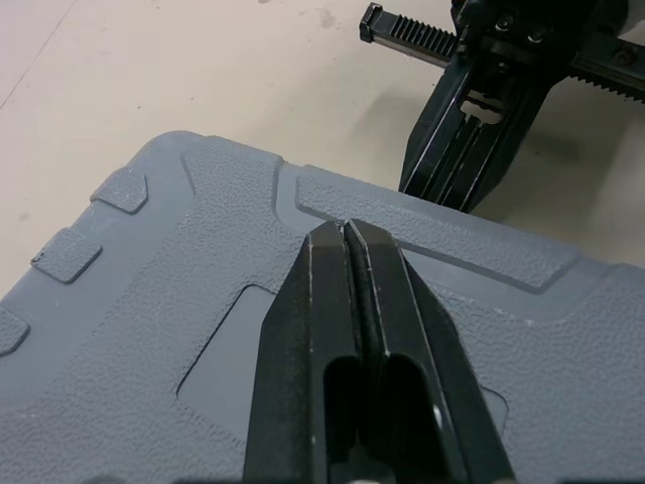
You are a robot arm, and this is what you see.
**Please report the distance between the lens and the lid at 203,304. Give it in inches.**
4

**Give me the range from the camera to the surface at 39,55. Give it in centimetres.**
26

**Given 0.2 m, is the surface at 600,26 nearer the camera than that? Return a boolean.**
True

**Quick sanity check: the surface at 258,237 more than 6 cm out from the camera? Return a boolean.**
True

